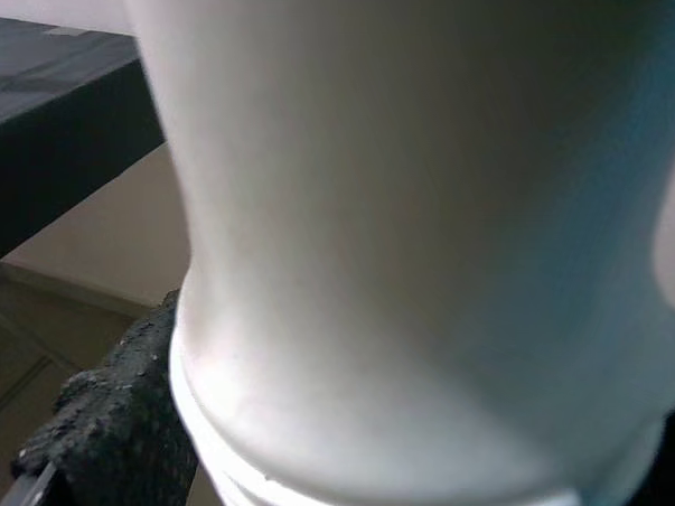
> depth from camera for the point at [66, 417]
I'd estimate 6.7 centimetres.
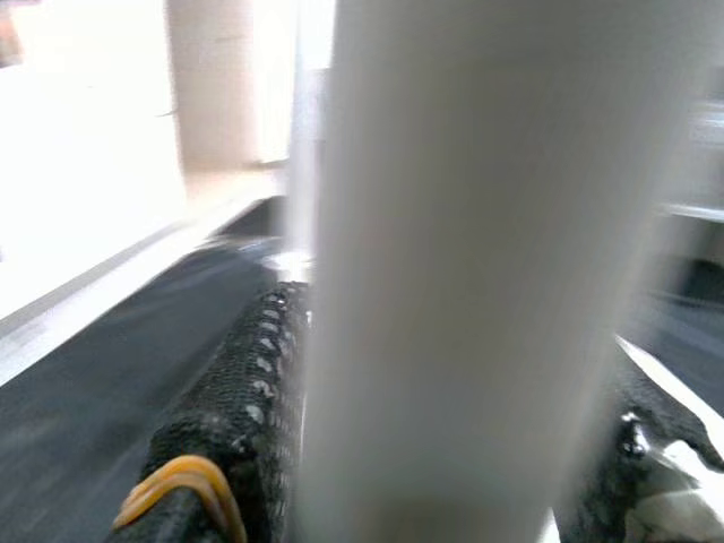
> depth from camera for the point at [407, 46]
I'd estimate 5.3 centimetres.
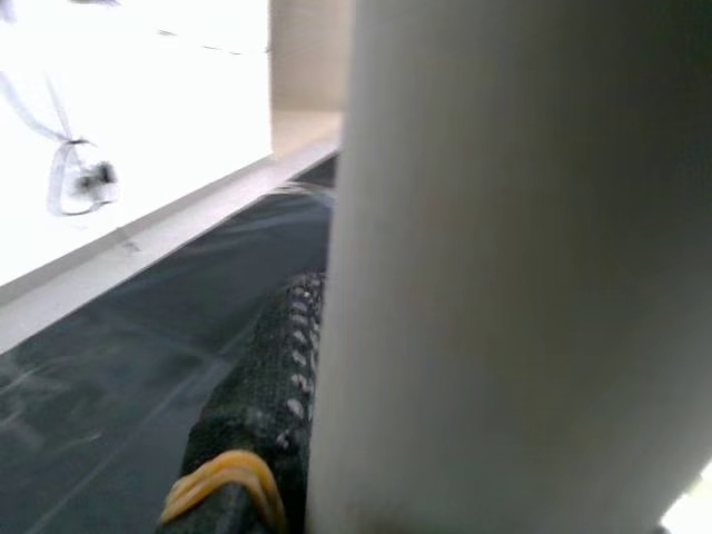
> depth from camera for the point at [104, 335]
I'd estimate 38.2 centimetres.
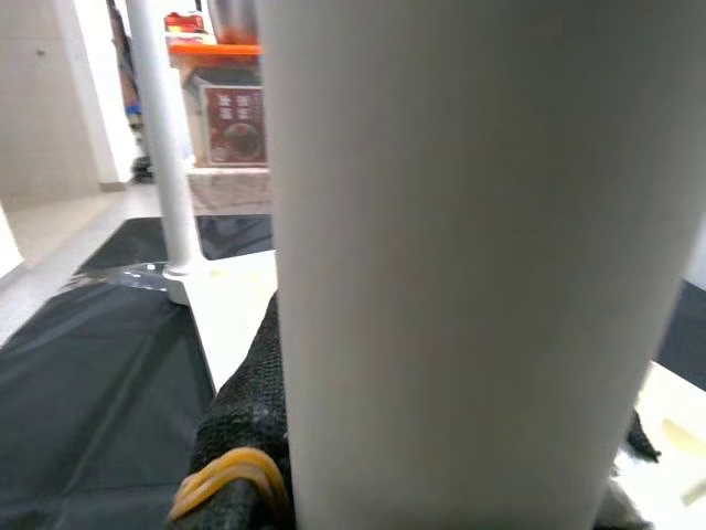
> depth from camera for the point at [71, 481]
I'd estimate 30.1 centimetres.
